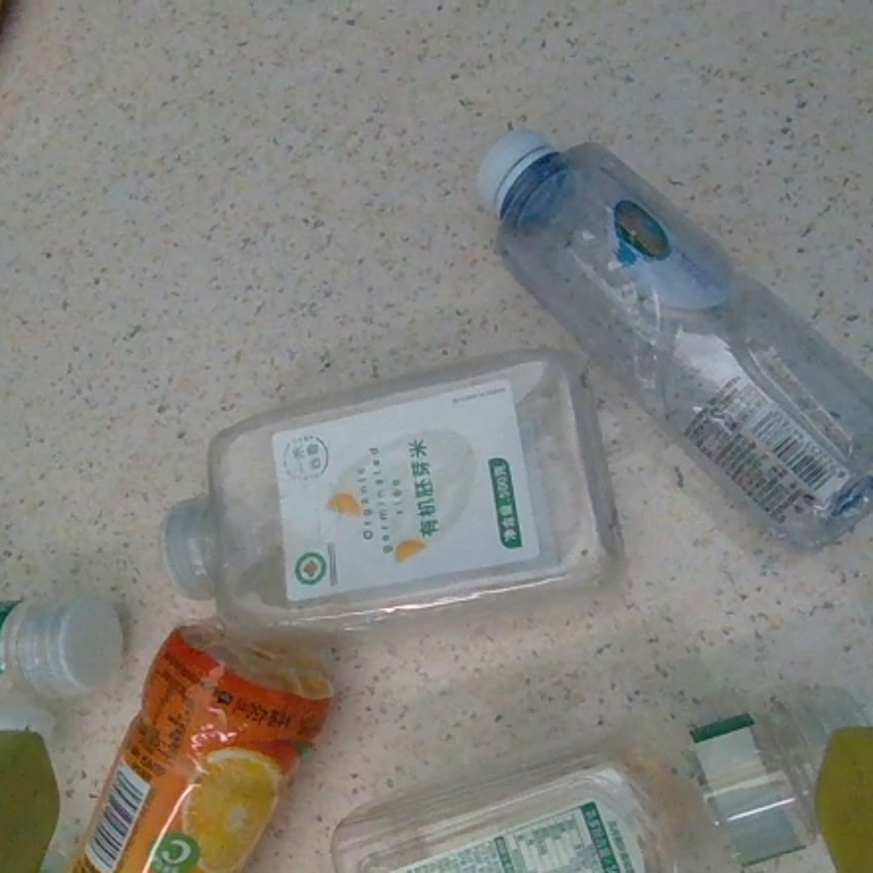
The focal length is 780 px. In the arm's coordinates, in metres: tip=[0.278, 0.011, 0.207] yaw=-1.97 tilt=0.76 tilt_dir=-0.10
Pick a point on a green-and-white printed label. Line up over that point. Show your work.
Green-and-white printed label: pixel (565, 870)
Spot straight below the gripper: (578, 711)
Offset right in the picture ≈ 0.000 m
Offset up in the picture ≈ -0.040 m
Picture right, in the arm's axes = (cos(yaw), sin(yaw)) = (cos(-1.97), sin(-1.97)) = (-0.389, -0.921)
Picture up, in the arm's axes = (-sin(yaw), cos(yaw)) = (0.921, -0.389)
Move = offset right · picture right + offset up · picture up = 0.000 · (-0.389, -0.921) + (-0.040) · (0.921, -0.389) = (-0.037, 0.016) m
Goal = tip + move = (0.278, 0.011) + (-0.037, 0.016) = (0.241, 0.027) m
Distance to move = √((-0.037)² + 0.016²) = 0.040 m
Already lined up (within 0.02 m)? 0.040 ≥ 0.02, so no
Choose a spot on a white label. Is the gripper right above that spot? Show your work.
White label: pixel (407, 492)
Spot straight below the gripper: (578, 711)
Offset right in the picture ≈ -0.047 m
Offset up in the picture ≈ 0.071 m
Picture right, in the arm's axes = (cos(yaw), sin(yaw)) = (cos(-1.97), sin(-1.97)) = (-0.389, -0.921)
Picture up, in the arm's axes = (-sin(yaw), cos(yaw)) = (0.921, -0.389)
Move = offset right · picture right + offset up · picture up = -0.047 · (-0.389, -0.921) + 0.071 · (0.921, -0.389) = (0.084, 0.016) m
Goal = tip + move = (0.278, 0.011) + (0.084, 0.016) = (0.362, 0.027) m
Distance to move = √(0.084² + 0.016²) = 0.086 m
Lined up (within 0.02 m)? 0.086 ≥ 0.02, so no
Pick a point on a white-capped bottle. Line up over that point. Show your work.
White-capped bottle: pixel (802, 439)
Spot straight below the gripper: (578, 711)
Offset right in the picture ≈ 0.075 m
Offset up in the picture ≈ 0.078 m
Picture right, in the arm's axes = (cos(yaw), sin(yaw)) = (cos(-1.97), sin(-1.97)) = (-0.389, -0.921)
Picture up, in the arm's axes = (-sin(yaw), cos(yaw)) = (0.921, -0.389)
Move = offset right · picture right + offset up · picture up = 0.075 · (-0.389, -0.921) + 0.078 · (0.921, -0.389) = (0.043, -0.099) m
Goal = tip + move = (0.278, 0.011) + (0.043, -0.099) = (0.321, -0.088) m
Distance to move = √(0.043² + (-0.099)²) = 0.108 m
Already lined up (within 0.02 m)? 0.108 ≥ 0.02, so no
